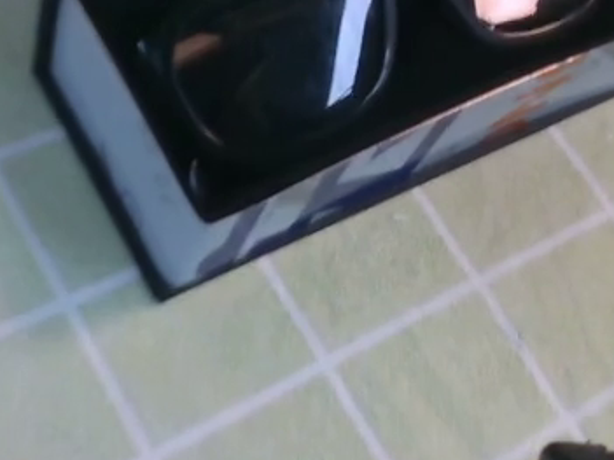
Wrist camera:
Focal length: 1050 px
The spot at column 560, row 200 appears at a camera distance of 11.5 inches.
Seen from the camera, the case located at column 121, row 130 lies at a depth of 9.0 inches.
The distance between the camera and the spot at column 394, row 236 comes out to 10.7 inches.
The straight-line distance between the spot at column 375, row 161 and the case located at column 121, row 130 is 2.3 inches.
